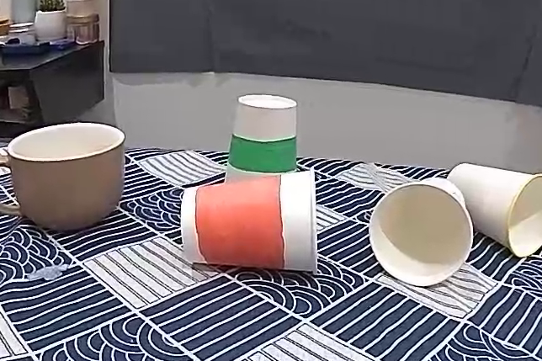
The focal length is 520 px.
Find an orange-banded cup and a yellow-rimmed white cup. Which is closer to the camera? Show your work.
Orange-banded cup: pixel (250, 230), depth ≈ 33.7 cm
Yellow-rimmed white cup: pixel (507, 204), depth ≈ 39.9 cm
Depths: 33.7 < 39.9
Answer: orange-banded cup
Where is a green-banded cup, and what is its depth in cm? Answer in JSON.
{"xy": [264, 135], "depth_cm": 45.0}
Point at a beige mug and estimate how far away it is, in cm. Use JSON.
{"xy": [65, 186], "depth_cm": 36.2}
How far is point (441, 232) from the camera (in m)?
0.360
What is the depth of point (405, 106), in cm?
109.6
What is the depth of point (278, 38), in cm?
103.0
